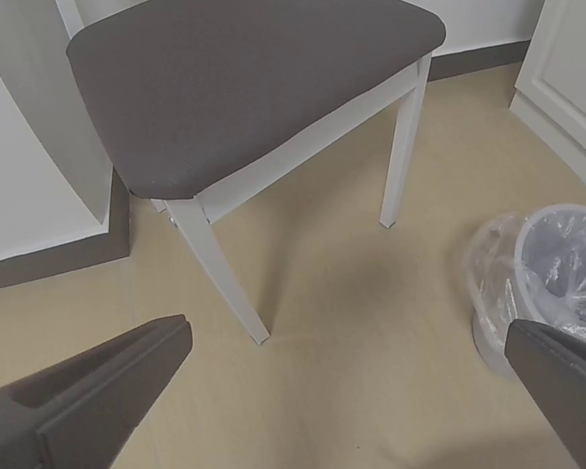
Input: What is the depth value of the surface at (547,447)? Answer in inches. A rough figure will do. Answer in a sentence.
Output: The camera sees the surface at (547,447) at a depth of 18 inches.
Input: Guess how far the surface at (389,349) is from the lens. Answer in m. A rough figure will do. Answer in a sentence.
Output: In this image, the depth of the surface at (389,349) is roughly 0.58 meters.
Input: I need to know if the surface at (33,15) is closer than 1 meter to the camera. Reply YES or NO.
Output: YES
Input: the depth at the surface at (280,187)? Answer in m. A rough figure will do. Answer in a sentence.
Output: The distance from the camera to the surface at (280,187) is 0.79 meters.
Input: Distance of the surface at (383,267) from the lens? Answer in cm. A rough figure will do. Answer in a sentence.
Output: From where the picture was taken, the surface at (383,267) is about 66 centimeters away.
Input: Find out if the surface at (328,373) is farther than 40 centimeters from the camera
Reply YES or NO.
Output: YES
